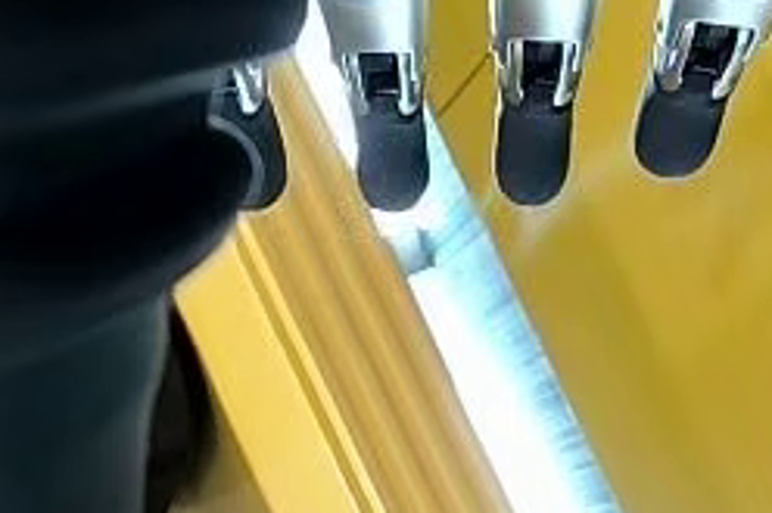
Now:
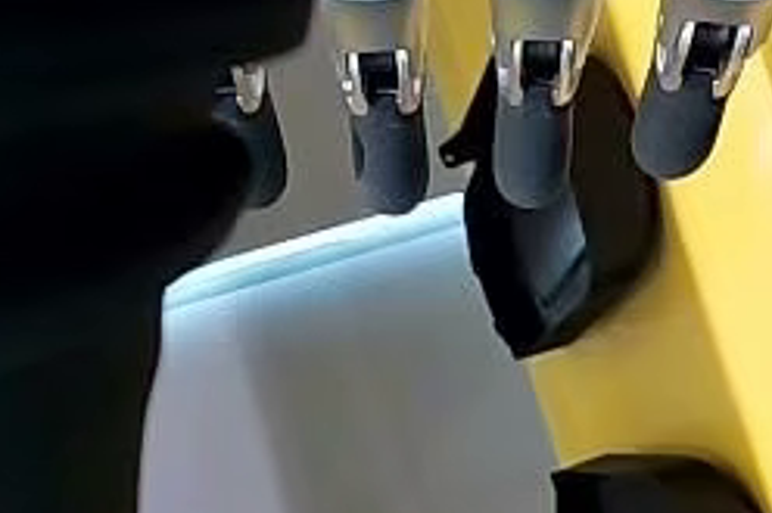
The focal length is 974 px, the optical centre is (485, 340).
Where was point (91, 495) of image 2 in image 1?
on the gripper
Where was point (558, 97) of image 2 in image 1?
on the gripper
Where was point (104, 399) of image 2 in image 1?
on the gripper
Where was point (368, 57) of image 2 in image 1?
on the gripper
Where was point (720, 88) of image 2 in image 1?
on the gripper
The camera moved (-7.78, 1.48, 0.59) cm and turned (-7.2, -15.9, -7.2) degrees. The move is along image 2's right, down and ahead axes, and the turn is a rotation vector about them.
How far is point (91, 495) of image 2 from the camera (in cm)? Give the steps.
Same point in image 1: it moves with the camera, so can't triangulate
Depth by eye ≈ 6.4 cm
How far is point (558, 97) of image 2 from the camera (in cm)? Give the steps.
Same point in image 1: it moves with the camera, so can't triangulate
Depth by eye ≈ 16.8 cm
